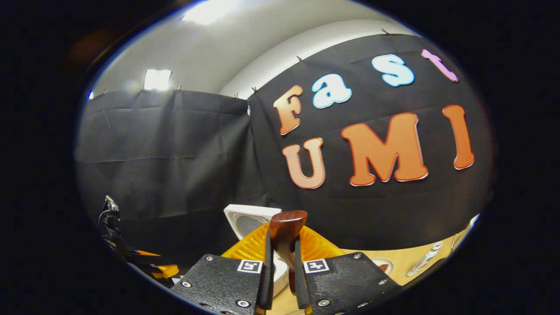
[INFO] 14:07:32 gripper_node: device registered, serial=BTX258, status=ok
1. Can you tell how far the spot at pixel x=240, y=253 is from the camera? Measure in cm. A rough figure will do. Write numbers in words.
Eight centimetres.
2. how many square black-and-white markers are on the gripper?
There are two markers on the gripper.
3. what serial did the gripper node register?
The registered serial is BTX258.
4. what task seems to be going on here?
Gripping a brown object over a table
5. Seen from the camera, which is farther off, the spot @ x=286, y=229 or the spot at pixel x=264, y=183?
The spot at pixel x=264, y=183.
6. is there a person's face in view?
No, there's no face in view.
